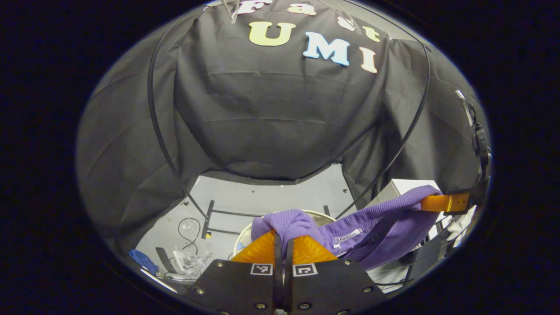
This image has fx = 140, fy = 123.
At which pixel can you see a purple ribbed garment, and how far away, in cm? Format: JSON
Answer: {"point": [376, 218], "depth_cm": 15.7}
